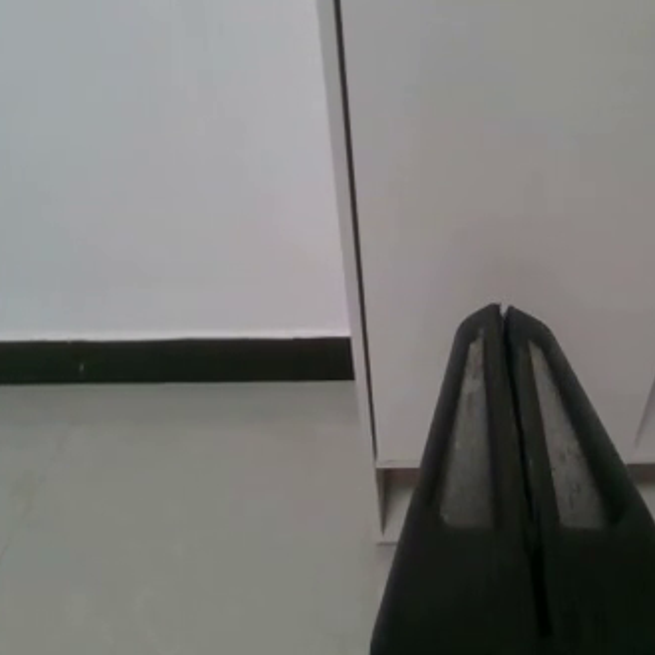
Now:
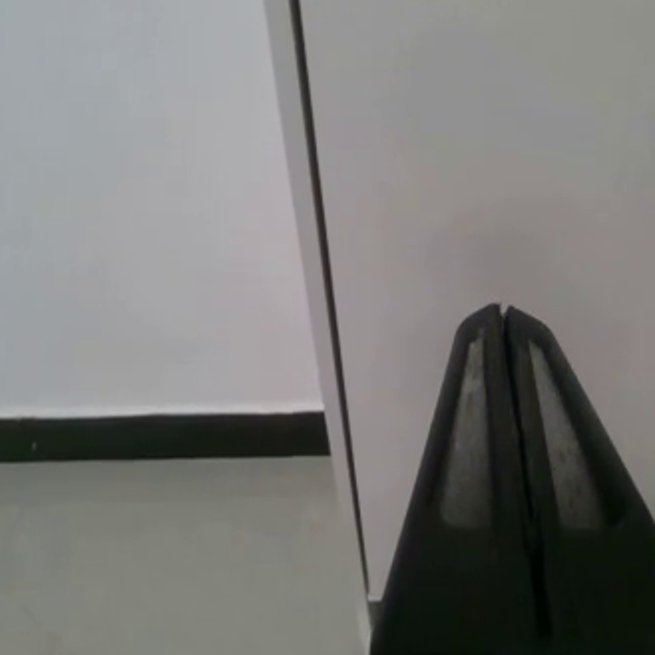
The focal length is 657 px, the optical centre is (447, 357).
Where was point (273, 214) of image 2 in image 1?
[299, 151]
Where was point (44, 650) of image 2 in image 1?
[100, 529]
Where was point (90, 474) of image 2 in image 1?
[131, 393]
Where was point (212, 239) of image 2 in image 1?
[245, 175]
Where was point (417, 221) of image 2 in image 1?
[425, 107]
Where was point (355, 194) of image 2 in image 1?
[381, 84]
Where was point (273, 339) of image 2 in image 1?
[295, 267]
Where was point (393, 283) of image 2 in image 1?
[407, 158]
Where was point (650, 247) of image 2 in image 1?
[597, 132]
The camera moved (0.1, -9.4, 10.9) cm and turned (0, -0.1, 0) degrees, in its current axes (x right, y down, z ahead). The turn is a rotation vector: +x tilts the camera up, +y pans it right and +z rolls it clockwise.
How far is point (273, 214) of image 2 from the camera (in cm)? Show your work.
Same point in image 1: (299, 151)
Lens distortion: small
Without the rotation = (299, 151) rotated by (0, 0.1, 0) degrees = (300, 151)
Disparity in y = 151 − 214 = -63 px
Pixels from centre = 151 − 357 = -206 px
Depth = (focal length × move down − pixels from centre × move ahead) ÷ disparity = (657 × (-9.4) − (-206) × 10.9) ÷ (-63) = (-6175.8 − (-2245.4)) ÷ (-63) = -3930.4 ÷ (-63) = 62.4 cm
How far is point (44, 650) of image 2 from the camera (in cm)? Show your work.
Same point in image 1: (100, 529)
Lens distortion: small
Without the rotation = (100, 529) rotated by (0, 0.1, 0) degrees = (101, 529)
Disparity in y = 529 − 650 = -121 px
Pixels from centre = 529 − 357 = 172 px
Depth = (focal length × move down − pixels from centre × move ahead) ÷ disparity = (657 × (-9.4) − 172 × 10.9) ÷ (-121) = (-6175.8 − 1874.8) ÷ (-121) = -8050.6 ÷ (-121) = 66.5 cm
